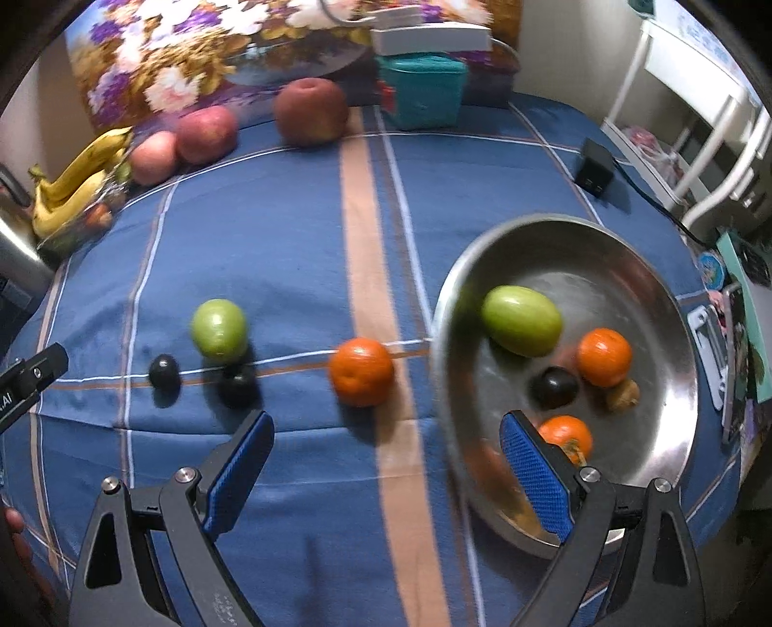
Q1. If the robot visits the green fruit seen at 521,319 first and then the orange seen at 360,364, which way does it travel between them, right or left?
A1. Left

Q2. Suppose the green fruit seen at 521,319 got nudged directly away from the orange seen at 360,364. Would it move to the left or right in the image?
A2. Right

